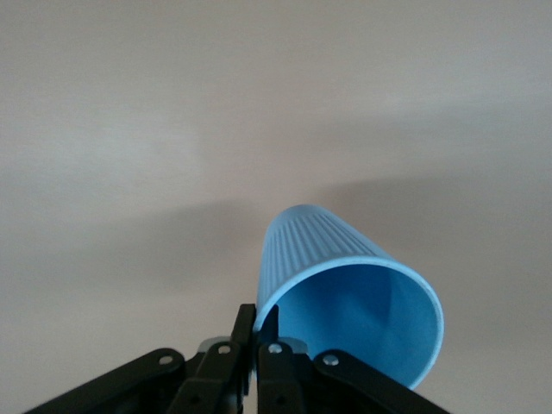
the point at (517,213) depth = 0.357 m.
farther target (the cup located at (345,285), the point at (109,373)) = The cup located at (345,285).
the point at (446,302) depth value = 0.375 m.
